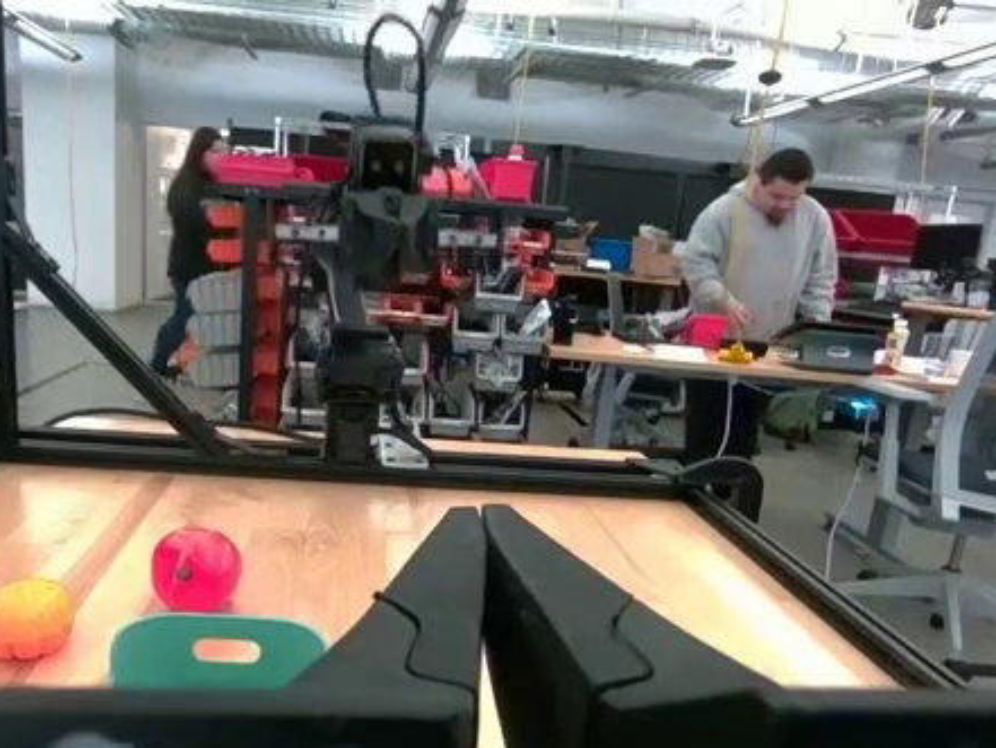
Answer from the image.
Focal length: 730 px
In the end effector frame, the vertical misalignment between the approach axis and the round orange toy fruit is 200 mm down.
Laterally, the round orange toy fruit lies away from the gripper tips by 228 mm left.
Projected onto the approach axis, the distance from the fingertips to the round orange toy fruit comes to 254 mm.
